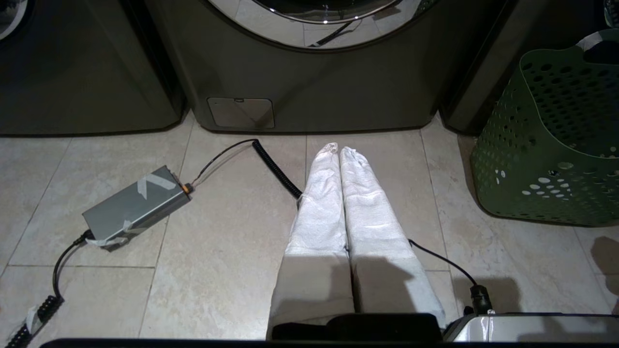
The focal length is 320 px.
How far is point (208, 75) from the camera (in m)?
0.711
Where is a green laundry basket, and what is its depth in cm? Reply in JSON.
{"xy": [552, 144], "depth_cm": 52.2}
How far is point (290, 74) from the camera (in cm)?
70.3
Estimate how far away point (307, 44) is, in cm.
63.0
